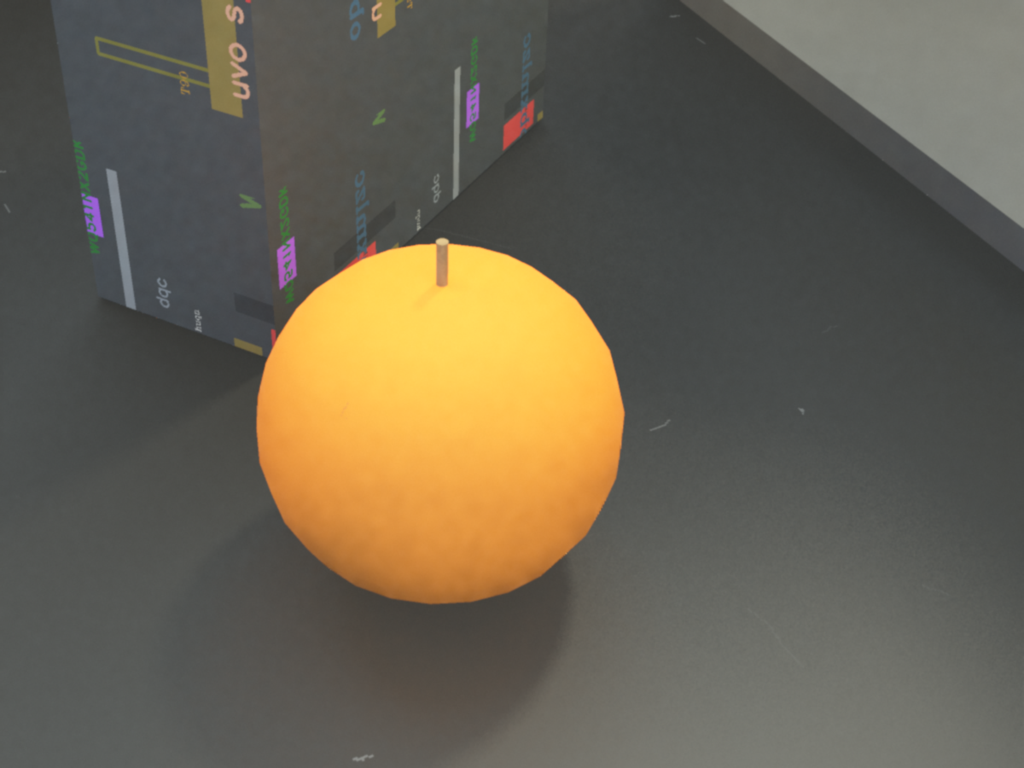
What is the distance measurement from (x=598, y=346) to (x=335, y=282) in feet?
0.19

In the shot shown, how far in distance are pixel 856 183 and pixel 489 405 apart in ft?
0.79

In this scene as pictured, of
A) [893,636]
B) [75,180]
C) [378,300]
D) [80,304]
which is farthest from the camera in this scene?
[75,180]

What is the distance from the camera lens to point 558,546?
320mm

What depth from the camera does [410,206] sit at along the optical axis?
454 mm

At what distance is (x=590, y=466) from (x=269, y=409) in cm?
6.8

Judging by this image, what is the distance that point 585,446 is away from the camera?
0.31m

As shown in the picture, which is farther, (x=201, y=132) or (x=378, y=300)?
(x=201, y=132)

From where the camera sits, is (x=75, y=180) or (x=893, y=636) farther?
(x=75, y=180)

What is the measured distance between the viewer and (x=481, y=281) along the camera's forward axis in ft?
1.04

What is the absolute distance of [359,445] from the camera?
0.30 metres

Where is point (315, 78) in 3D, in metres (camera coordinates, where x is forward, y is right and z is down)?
(0.384, -0.049, -0.076)

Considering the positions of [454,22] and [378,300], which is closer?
[378,300]

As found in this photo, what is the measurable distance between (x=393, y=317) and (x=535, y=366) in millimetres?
30

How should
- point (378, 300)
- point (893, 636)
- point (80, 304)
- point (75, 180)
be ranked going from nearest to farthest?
1. point (378, 300)
2. point (893, 636)
3. point (80, 304)
4. point (75, 180)

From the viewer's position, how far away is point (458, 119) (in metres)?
0.47

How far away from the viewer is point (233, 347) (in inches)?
16.41

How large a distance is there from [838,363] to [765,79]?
170 millimetres

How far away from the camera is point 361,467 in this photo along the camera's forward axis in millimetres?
301

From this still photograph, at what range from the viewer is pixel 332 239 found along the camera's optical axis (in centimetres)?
41.8

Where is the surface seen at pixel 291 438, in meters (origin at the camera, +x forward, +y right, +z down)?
(0.310, -0.045, 0.011)

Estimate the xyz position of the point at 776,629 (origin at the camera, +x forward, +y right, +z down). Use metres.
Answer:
(0.342, 0.059, 0.055)

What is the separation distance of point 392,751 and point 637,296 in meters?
0.18
